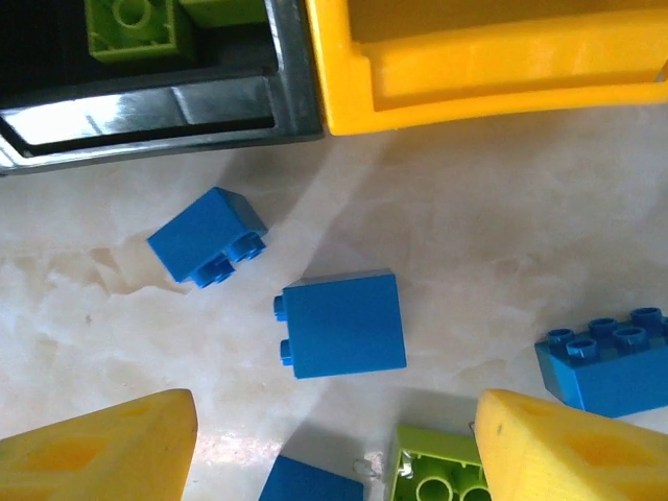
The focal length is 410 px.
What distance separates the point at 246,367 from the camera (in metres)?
0.174

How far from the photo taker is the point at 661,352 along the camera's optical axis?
0.425 feet

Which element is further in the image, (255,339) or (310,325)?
(255,339)

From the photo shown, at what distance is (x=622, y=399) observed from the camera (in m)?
0.131

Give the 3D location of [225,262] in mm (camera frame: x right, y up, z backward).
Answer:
(-41, -3, -157)

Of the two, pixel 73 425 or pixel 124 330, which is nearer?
pixel 73 425

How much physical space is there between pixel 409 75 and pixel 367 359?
0.091 m

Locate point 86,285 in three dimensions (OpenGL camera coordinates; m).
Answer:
(-0.109, -0.013, -0.179)

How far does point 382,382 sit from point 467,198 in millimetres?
82

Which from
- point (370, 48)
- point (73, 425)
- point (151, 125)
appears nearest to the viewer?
point (73, 425)

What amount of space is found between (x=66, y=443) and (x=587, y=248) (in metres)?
0.175

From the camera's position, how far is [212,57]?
0.168 m

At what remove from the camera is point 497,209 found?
0.163m

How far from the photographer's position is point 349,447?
0.563 feet

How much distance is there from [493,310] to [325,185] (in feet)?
0.278

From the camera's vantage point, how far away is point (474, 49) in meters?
0.119

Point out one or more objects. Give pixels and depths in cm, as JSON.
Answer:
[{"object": "green lego", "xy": [438, 475], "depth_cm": 14.7}]

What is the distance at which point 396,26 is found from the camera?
16.0 cm
